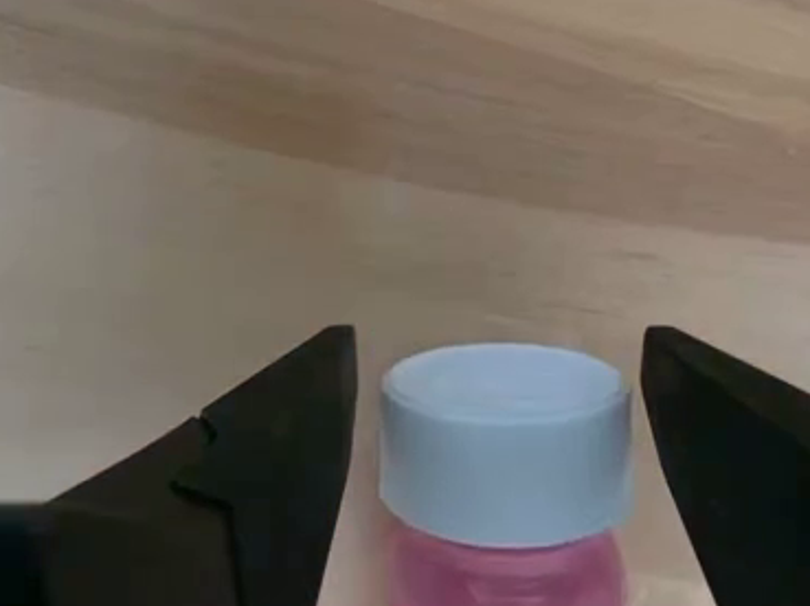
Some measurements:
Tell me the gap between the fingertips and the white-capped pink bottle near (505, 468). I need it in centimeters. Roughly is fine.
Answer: 2
